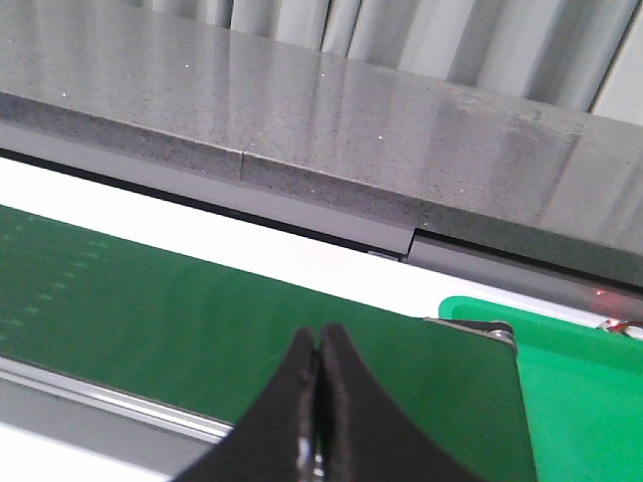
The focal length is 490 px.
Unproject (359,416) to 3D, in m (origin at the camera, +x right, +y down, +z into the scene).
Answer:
(0.006, 0.028, 0.075)

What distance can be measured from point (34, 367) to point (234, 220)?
1.092ft

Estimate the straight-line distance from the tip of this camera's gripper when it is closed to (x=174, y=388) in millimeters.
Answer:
238

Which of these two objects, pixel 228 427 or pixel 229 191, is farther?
pixel 229 191

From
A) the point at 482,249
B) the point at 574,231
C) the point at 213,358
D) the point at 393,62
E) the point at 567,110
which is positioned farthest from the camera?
the point at 393,62

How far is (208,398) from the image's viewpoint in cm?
32.1

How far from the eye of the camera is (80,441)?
1.146 feet

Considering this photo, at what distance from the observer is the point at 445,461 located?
2.49 inches

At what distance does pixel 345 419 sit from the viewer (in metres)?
0.074

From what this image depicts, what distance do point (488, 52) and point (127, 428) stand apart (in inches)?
40.19

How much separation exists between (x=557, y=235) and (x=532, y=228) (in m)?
0.026

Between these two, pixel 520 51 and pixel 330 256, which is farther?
pixel 520 51

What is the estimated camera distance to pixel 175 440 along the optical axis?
326 millimetres

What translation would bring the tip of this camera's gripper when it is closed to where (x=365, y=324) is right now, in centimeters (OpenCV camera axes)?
(3.5, 4.6, 28.7)

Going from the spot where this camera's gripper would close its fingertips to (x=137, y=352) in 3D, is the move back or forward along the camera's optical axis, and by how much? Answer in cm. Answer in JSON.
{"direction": "forward", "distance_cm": 22.5}

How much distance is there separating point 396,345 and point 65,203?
0.432 metres

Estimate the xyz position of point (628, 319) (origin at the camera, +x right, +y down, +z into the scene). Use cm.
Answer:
(36.4, 10.6, 58.5)

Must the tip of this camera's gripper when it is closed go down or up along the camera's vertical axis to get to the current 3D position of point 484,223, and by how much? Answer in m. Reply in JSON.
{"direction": "up", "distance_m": 0.039}

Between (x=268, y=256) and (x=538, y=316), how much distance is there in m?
0.298

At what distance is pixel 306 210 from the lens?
2.008ft

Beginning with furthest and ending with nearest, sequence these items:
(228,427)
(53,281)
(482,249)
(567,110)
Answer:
1. (567,110)
2. (482,249)
3. (53,281)
4. (228,427)

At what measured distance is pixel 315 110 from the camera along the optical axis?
0.757m

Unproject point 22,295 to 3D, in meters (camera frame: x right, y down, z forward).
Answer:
(-0.217, 0.049, 0.367)

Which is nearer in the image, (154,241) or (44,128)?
(154,241)

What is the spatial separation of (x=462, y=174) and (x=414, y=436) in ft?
2.005

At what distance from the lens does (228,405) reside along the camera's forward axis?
31.9cm

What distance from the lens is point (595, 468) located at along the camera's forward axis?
1.322 ft
